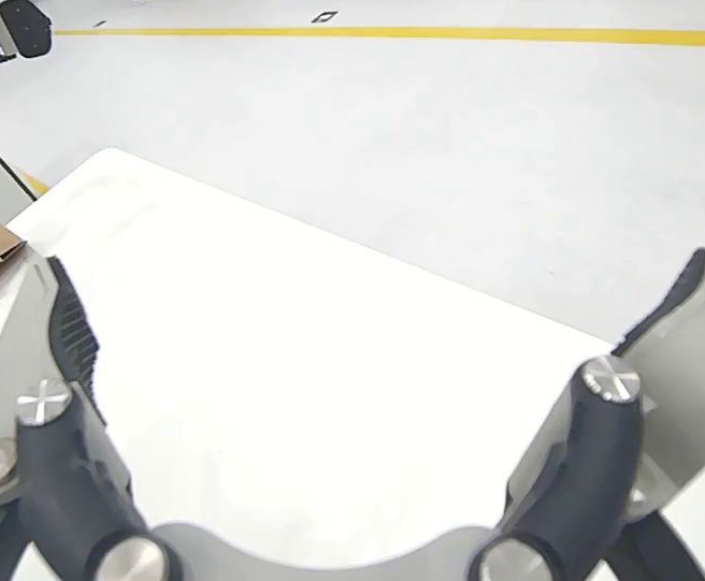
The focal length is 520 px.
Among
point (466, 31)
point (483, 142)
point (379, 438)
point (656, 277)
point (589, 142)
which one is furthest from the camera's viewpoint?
point (466, 31)

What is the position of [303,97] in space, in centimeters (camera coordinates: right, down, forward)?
(-21.1, -80.4, 202.3)

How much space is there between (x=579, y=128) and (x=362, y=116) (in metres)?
0.76

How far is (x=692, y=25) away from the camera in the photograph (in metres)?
1.51

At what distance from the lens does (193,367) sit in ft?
1.49

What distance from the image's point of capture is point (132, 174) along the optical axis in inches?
27.35

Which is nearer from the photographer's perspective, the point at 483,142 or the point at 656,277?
the point at 656,277

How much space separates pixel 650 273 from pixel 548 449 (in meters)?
1.15

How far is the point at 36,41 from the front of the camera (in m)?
0.44

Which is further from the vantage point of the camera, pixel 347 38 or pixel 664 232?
pixel 347 38

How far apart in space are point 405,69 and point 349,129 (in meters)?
0.40

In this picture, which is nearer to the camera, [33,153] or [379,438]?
[379,438]

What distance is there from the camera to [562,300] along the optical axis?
42.91 inches

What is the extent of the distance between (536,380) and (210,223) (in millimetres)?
388

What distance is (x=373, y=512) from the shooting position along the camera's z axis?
332mm

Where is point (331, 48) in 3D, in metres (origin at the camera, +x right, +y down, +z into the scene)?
(-0.107, -1.126, 2.236)

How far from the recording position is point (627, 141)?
130.8 centimetres

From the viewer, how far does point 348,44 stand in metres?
2.21

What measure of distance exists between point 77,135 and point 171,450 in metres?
2.52

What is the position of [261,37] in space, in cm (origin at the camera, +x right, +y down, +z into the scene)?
(-50.1, -136.8, 257.9)

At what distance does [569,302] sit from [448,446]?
0.84m

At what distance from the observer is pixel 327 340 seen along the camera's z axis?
1.390 feet

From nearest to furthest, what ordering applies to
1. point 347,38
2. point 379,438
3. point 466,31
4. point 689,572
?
1. point 689,572
2. point 379,438
3. point 466,31
4. point 347,38
